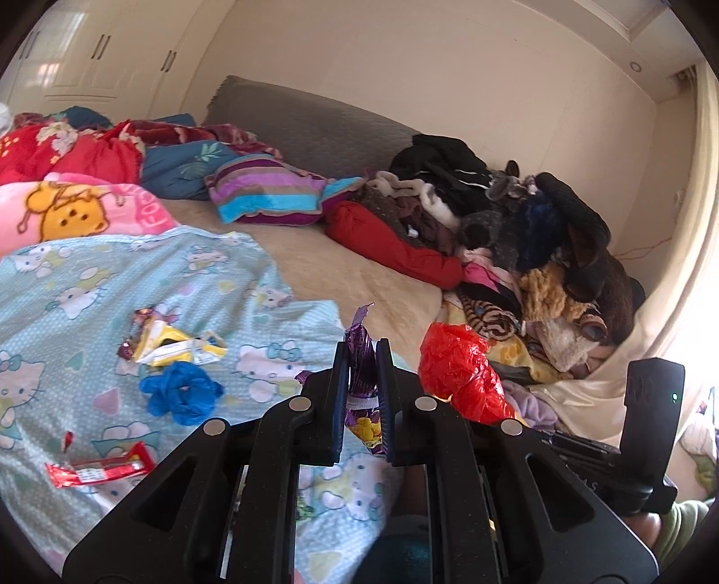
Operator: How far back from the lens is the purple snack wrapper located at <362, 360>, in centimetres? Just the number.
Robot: 11.2
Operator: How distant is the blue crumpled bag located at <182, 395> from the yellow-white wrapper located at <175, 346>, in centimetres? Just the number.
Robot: 7.4
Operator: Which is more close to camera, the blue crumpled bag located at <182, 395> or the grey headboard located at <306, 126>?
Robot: blue crumpled bag
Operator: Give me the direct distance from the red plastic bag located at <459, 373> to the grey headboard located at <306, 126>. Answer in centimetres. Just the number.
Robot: 172.5
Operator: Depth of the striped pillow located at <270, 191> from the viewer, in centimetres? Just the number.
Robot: 71.8
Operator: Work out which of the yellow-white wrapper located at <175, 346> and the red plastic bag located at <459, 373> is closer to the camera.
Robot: red plastic bag
